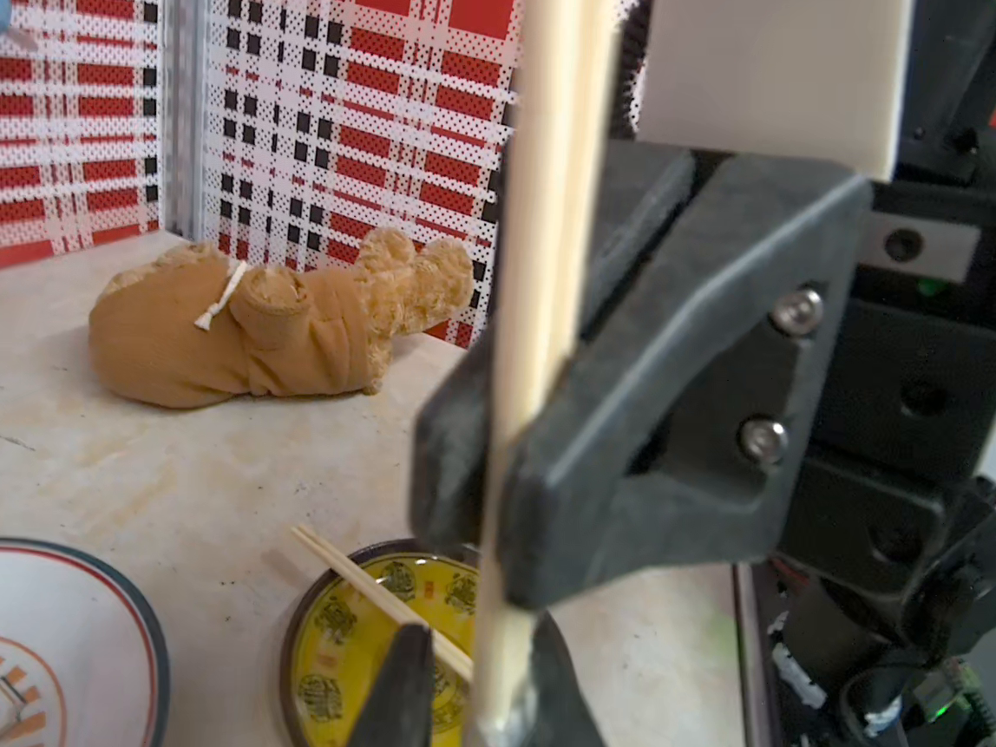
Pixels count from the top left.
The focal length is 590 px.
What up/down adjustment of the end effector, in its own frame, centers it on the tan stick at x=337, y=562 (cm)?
17.5 cm down

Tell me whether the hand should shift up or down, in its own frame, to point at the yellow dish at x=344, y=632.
down

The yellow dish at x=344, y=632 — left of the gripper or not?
yes

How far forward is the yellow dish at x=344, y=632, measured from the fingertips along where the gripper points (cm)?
14.9 cm

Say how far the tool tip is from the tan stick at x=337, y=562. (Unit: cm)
25.8 cm

